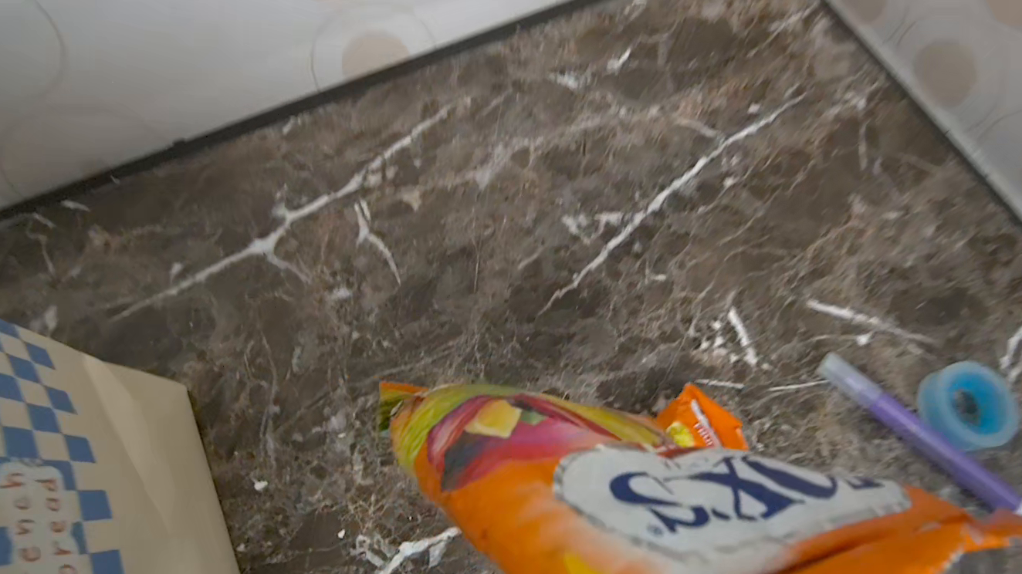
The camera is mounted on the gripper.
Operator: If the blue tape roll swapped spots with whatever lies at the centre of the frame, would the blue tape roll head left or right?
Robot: left
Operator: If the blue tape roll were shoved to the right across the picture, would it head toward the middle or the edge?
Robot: the edge
